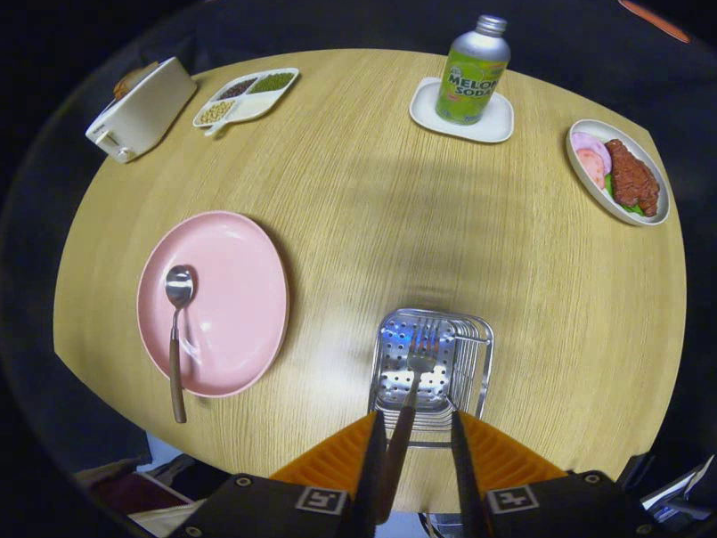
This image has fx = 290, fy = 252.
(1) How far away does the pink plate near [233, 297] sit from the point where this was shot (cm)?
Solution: About 28.8 cm
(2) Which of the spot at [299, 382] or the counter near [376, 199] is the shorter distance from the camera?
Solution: The spot at [299, 382]
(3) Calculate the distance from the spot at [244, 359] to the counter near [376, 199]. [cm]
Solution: About 23.4 cm
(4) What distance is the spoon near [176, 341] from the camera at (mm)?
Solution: About 260 mm
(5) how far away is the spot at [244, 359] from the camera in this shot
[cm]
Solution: About 27.0 cm
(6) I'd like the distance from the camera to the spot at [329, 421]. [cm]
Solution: About 25.2 cm
